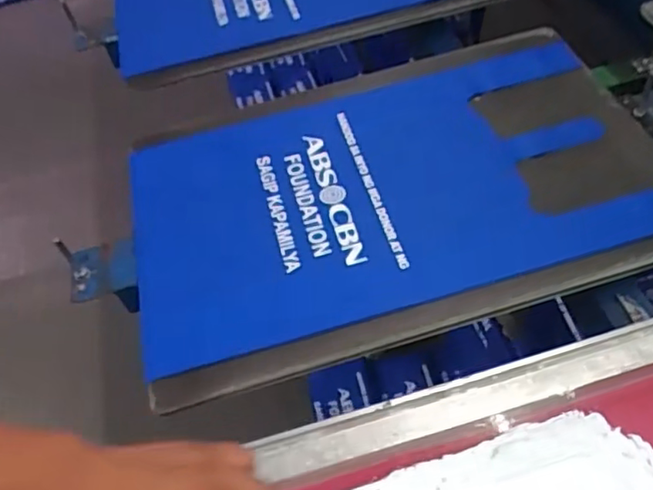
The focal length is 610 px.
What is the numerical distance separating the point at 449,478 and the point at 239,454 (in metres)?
0.196

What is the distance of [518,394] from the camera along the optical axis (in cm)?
50.8

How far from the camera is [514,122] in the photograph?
75.4 centimetres

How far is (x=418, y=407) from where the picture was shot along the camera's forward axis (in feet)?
1.688

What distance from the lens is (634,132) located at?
694 mm

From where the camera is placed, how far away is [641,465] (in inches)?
19.00

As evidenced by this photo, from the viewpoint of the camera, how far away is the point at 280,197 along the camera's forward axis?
717mm

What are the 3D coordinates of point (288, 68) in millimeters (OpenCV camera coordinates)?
(-125, -587, 2047)

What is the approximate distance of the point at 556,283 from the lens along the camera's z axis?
603 mm

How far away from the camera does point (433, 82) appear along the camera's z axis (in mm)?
799

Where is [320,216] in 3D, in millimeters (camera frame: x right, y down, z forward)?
(-7, -32, 688)

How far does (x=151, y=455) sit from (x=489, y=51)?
674 mm

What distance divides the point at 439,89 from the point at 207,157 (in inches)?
12.19

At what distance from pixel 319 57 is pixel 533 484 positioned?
1.657m

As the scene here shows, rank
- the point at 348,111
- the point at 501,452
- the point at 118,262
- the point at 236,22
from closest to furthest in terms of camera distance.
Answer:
the point at 501,452, the point at 118,262, the point at 348,111, the point at 236,22

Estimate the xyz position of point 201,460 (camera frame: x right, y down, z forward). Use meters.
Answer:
(-0.074, 0.127, 0.365)

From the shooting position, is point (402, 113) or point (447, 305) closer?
point (447, 305)

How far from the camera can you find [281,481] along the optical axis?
19.79 inches

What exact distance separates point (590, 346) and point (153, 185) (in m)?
0.522

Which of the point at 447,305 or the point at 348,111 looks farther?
the point at 348,111

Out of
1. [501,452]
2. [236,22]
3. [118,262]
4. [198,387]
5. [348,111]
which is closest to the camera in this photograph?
[501,452]

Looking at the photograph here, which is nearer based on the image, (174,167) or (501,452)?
(501,452)

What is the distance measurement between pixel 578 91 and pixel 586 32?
28.6 cm
